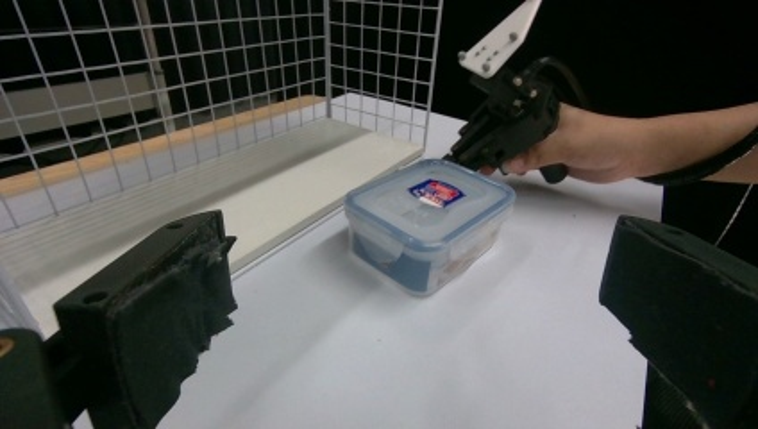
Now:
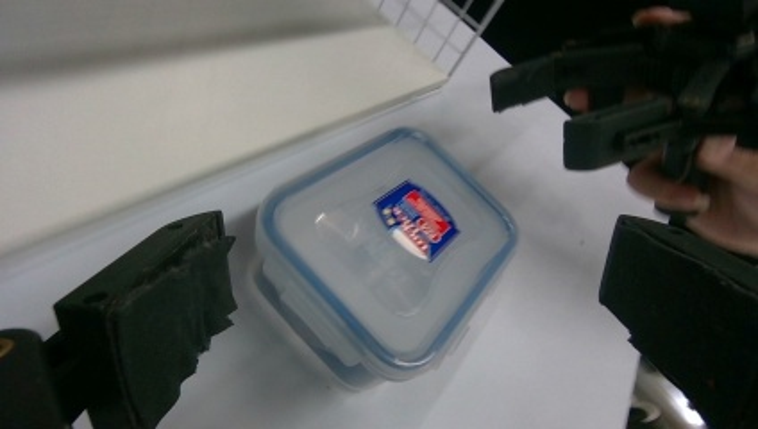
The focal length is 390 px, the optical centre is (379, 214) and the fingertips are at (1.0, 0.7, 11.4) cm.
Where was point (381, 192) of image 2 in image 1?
[412, 184]
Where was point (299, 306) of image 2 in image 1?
[370, 233]
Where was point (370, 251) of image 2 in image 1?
[406, 206]
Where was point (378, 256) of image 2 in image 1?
[411, 207]
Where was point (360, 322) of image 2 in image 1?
[400, 230]
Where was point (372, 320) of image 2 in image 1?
[408, 232]
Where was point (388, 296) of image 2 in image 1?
[417, 223]
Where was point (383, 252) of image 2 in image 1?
[414, 206]
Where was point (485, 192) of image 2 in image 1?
[485, 178]
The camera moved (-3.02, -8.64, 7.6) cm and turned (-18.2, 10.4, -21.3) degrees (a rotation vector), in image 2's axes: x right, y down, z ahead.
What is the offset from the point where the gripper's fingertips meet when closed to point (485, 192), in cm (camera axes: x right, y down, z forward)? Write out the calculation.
Match in image 1: (485, 178)
Lens distortion: small
With the camera's turn undone = (485, 178) rotated by (18.2, -10.4, 21.3) degrees = (447, 82)
Disparity in y = 82 - 192 = -110 px
Pixels from centre = 82 - 214 = -132 px
Depth = (focal length × move down - pixels from centre × move ahead) / disparity = (390 × (-8.64) - (-132) × 7.6) / (-110) = (-3369.6 - (-1003.2)) / (-110) = -2366.4 / (-110) = 21.5 cm
Right of the camera = (x - centre x) × depth / focal length = (485 - 379) × 21.5 / 390 = 5.8 cm
Down from the camera = (y - centre y) × depth / focal length = (192 - 214) × 21.5 / 390 = -1.2 cm
From the fingertips = (right, down, depth) - fingertips = (5.8, -1.2, 21.5) - (1.0, 0.7, 11.4) = (4.8, -1.9, 10.1) cm
Is that point where the fingertips would close? no
